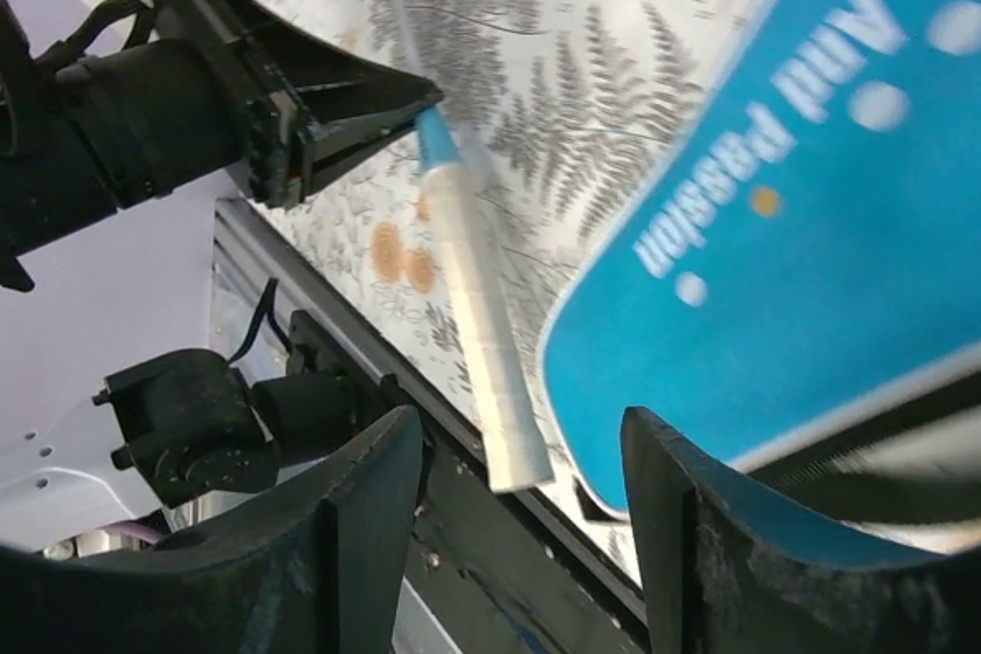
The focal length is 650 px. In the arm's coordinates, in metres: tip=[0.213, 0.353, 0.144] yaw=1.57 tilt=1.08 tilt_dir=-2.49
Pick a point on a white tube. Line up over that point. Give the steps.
White tube: pixel (514, 450)
Going straight down, the gripper lands at: (737, 381)
Gap right in the picture ≈ -0.101 m
Gap up in the picture ≈ -0.040 m
Picture right, in the arm's axes = (cos(yaw), sin(yaw)) = (cos(1.57), sin(1.57)) = (0.001, 1.000)
Picture up, in the arm's axes = (-sin(yaw), cos(yaw)) = (-1.000, 0.001)
Move = gap right × picture right + gap up × picture up = -0.101 × (0.001, 1.000) + (-0.040) × (-1.000, 0.001) = (0.040, -0.101) m
New position = tip + move = (0.213, 0.353) + (0.040, -0.101) = (0.253, 0.252) m
Length of the move = √(0.040² + (-0.101)²) = 0.109 m
Lined up already (within 0.02 m)? 0.109 ≥ 0.02, so no
